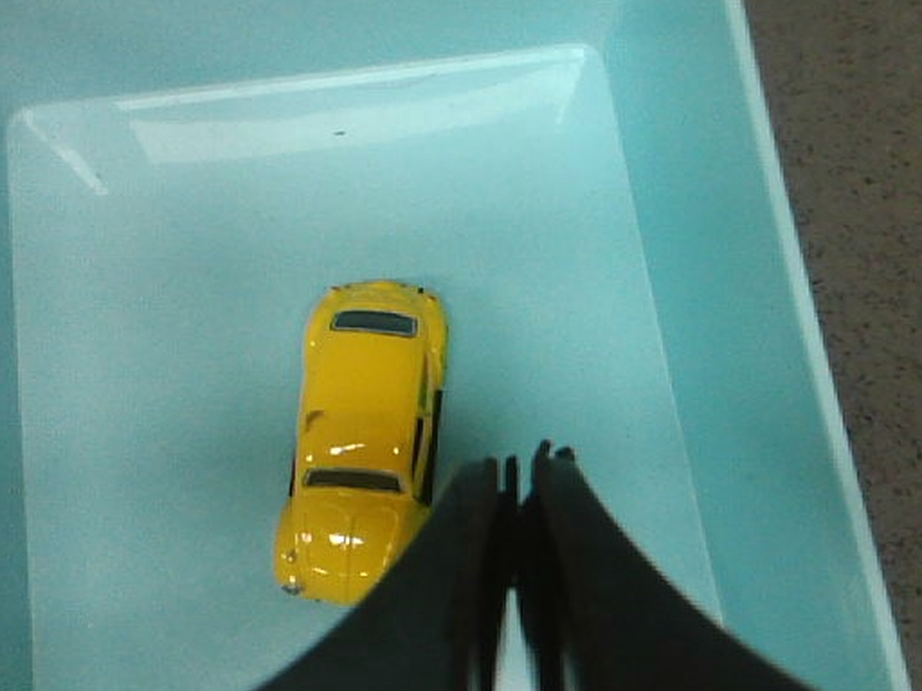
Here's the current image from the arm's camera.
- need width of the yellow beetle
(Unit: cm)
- 4.5 cm
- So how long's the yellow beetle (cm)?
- 10.1 cm
